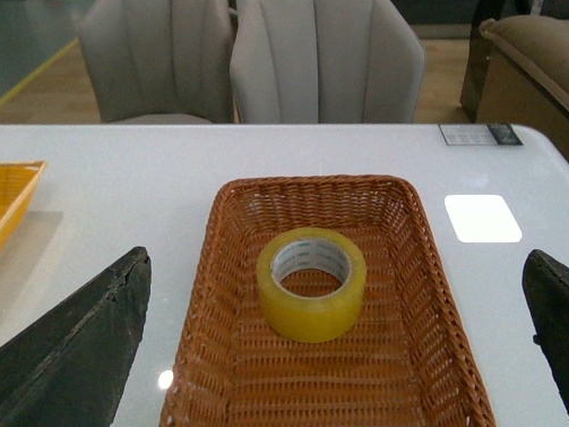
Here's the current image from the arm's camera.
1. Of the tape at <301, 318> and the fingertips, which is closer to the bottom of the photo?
the tape at <301, 318>
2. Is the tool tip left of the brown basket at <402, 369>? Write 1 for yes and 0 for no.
1
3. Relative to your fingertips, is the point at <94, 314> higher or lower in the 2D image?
lower
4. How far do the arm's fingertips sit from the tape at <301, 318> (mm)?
344
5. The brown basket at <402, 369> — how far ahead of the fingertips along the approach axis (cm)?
19.1
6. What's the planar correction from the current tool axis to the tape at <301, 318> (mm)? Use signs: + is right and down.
(-7, 269)
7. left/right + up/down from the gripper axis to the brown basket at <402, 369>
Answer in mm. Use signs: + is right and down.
(88, 311)
